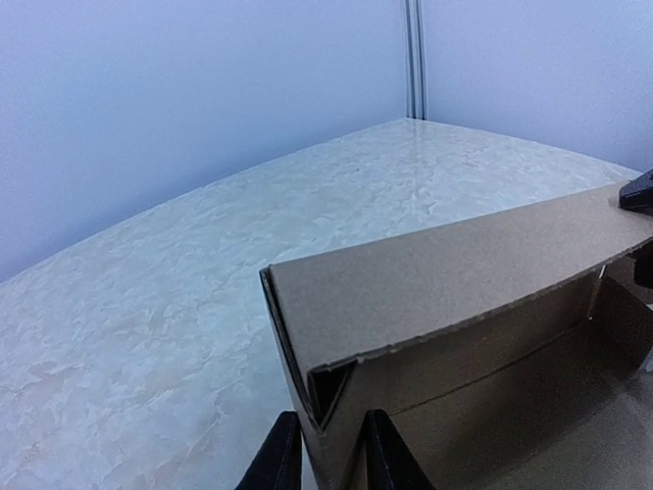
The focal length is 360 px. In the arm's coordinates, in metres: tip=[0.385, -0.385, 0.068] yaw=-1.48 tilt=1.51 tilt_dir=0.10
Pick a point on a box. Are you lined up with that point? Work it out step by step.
Box: at (488, 329)
Where the gripper would land if lowered vertically: (332, 424)
Offset right in the image: about 0.068 m
Offset up in the image: about 0.051 m
Image right, in the arm's axes = (cos(yaw), sin(yaw)) = (cos(-1.48), sin(-1.48)) = (0.091, -0.996)
Image up, in the arm's axes = (-sin(yaw), cos(yaw)) = (0.996, 0.091)
Move = offset right * image right + offset up * image up = 0.068 * (0.091, -0.996) + 0.051 * (0.996, 0.091) = (0.057, -0.063) m
Goal = tip + move = (0.385, -0.385) + (0.057, -0.063) = (0.442, -0.448) m
Length of the move = sqrt(0.057^2 + (-0.063)^2) = 0.085 m
Lined up (within 0.02 m)? 0.085 >= 0.02, so no
